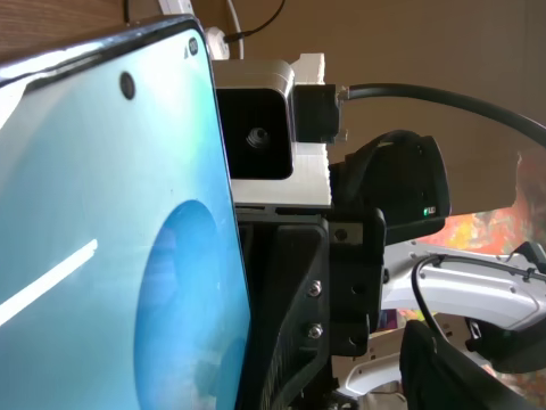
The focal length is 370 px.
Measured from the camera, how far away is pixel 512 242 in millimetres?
2530

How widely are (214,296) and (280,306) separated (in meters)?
0.039

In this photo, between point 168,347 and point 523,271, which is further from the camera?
point 523,271

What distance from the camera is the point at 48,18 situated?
0.882ft

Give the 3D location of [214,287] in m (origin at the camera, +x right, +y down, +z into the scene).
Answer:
(-0.013, 0.019, 0.086)

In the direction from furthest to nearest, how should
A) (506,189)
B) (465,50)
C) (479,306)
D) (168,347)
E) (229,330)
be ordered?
1. (506,189)
2. (465,50)
3. (479,306)
4. (229,330)
5. (168,347)

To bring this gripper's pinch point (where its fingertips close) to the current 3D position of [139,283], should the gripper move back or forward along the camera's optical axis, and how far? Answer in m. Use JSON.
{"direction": "back", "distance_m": 0.036}

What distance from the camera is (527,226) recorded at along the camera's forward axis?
247.6cm

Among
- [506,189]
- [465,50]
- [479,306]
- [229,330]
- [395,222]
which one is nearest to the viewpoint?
[229,330]

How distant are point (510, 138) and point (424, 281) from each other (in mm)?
786

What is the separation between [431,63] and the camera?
84.1cm

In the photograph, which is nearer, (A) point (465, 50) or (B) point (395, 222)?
(B) point (395, 222)

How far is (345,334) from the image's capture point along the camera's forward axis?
6.67 inches

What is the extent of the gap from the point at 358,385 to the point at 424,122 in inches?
26.43

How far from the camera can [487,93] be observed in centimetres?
85.5

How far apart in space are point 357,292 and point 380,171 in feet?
0.275

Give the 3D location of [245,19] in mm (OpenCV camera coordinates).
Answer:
(-63, -428, 859)

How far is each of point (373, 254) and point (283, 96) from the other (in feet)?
0.273

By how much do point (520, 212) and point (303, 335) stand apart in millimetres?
2878

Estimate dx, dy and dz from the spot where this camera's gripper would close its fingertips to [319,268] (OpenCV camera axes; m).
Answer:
(0.011, -0.010, 0.042)

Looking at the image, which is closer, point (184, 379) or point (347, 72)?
point (184, 379)

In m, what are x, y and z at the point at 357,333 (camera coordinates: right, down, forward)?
(0.040, 0.060, 0.169)

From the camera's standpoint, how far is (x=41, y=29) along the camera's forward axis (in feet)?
0.859

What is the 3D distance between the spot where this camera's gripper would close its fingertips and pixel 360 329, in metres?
0.086

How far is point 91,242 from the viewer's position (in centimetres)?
4.9

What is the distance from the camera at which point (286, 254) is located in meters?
0.134

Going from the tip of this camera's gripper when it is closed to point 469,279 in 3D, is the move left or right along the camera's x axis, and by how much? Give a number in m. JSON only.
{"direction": "right", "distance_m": 0.166}
